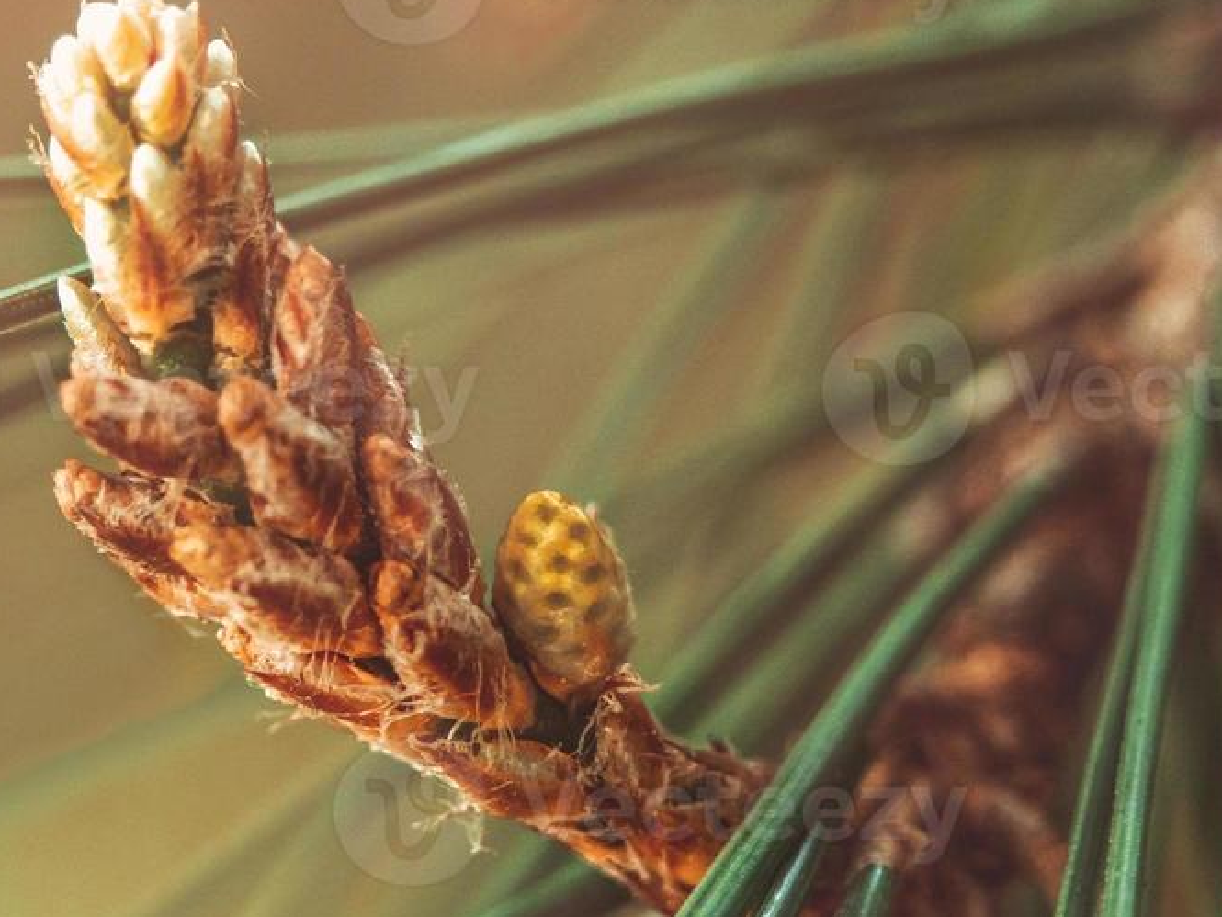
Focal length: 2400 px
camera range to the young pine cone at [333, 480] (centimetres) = 8.6
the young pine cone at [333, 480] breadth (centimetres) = 1.1
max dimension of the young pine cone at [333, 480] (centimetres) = 3.8
